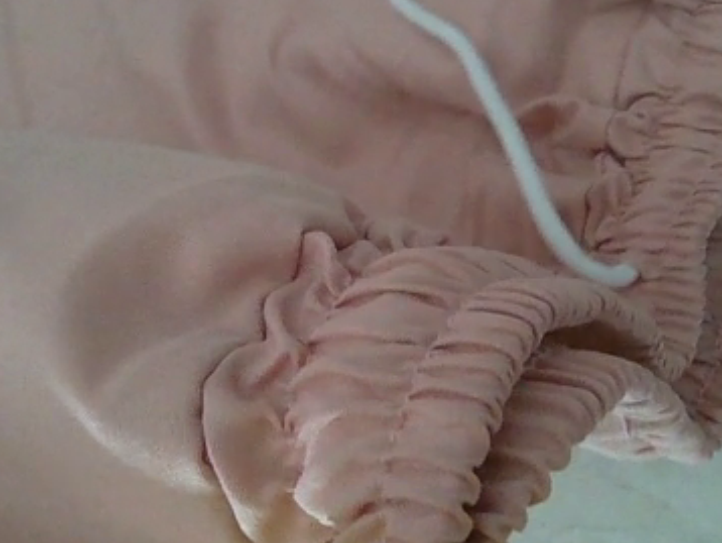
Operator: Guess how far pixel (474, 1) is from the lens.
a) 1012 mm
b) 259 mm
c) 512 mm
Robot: b) 259 mm
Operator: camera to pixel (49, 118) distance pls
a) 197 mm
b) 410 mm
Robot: b) 410 mm
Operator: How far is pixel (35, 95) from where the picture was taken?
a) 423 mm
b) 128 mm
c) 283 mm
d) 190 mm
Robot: a) 423 mm
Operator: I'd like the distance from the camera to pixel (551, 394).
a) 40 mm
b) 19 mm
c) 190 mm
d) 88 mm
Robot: d) 88 mm
